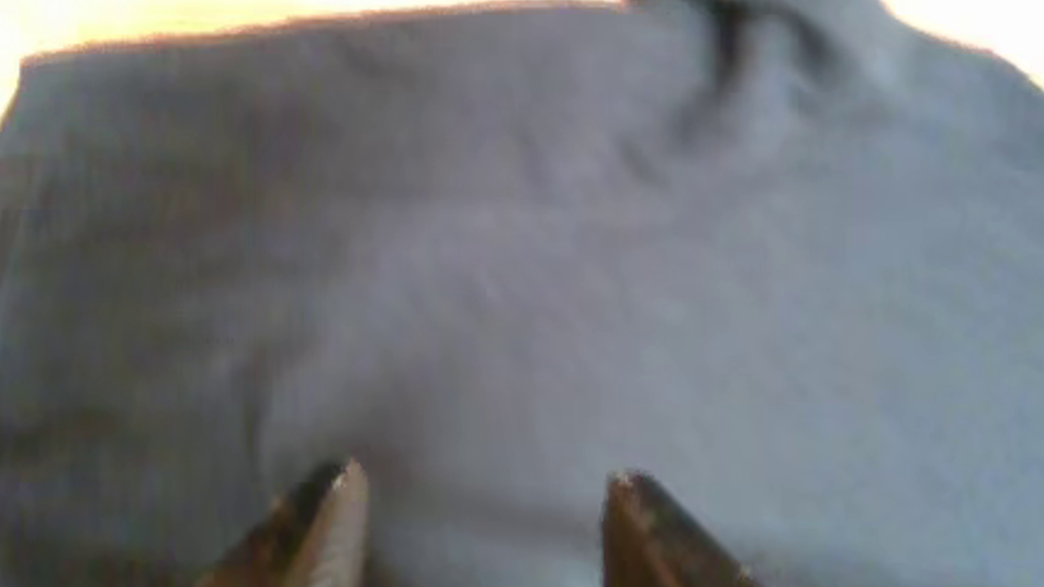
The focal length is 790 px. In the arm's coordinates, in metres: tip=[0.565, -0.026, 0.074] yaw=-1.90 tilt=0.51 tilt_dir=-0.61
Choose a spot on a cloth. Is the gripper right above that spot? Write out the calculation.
Cloth: at (694, 232)
Where the gripper would land: (431, 388)
Gap right in the image ≈ 0.059 m
Gap up in the image ≈ 0.034 m
Image right, in the arm's axes = (cos(yaw), sin(yaw)) = (cos(-1.90), sin(-1.90)) = (-0.323, -0.946)
Image up, in the arm's axes = (-sin(yaw), cos(yaw)) = (0.946, -0.323)
Move = gap right · image right + gap up · image up = 0.059 · (-0.323, -0.946) + 0.034 · (0.946, -0.323) = (0.013, -0.067) m
Target = tip + move = (0.565, -0.026) + (0.013, -0.067) = (0.578, -0.093) m
Distance to move = √(0.013² + (-0.067)²) = 0.068 m
Lined up (within 0.02 m)? 0.068 ≥ 0.02, so no
